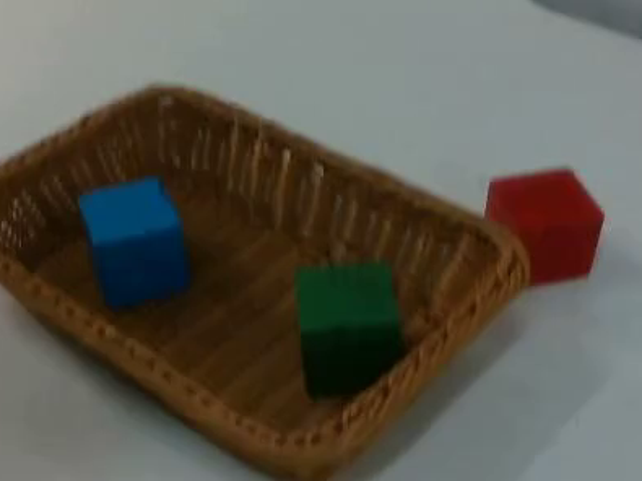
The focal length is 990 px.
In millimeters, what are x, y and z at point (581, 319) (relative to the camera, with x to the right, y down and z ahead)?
(145, 45, 562)

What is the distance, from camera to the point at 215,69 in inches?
30.72

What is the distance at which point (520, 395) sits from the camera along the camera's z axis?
0.518 m

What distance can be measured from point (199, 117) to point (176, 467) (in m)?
0.244

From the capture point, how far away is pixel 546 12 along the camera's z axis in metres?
0.842

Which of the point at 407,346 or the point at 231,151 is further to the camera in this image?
the point at 231,151

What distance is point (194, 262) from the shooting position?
1.940 ft

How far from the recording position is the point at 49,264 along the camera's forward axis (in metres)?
0.590

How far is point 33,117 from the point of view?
2.390ft

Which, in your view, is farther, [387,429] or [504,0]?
[504,0]

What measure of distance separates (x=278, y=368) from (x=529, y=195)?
0.174 m

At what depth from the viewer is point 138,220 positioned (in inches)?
21.30

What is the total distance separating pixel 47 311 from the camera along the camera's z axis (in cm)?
49.3

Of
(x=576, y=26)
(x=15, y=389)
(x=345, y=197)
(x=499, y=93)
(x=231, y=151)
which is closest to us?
(x=15, y=389)

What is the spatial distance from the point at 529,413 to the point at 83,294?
0.258 metres

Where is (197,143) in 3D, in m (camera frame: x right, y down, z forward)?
(-0.080, -0.062, 0.640)

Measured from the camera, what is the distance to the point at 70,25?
2.746 feet

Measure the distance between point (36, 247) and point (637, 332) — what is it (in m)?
0.351

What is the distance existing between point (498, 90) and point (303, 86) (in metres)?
0.144

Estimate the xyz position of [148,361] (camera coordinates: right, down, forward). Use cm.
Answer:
(-8.1, 5.7, 46.1)

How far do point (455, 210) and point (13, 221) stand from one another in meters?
0.258

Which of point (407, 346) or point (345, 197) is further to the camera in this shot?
point (345, 197)

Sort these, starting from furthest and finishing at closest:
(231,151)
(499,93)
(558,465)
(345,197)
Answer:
(499,93), (231,151), (345,197), (558,465)
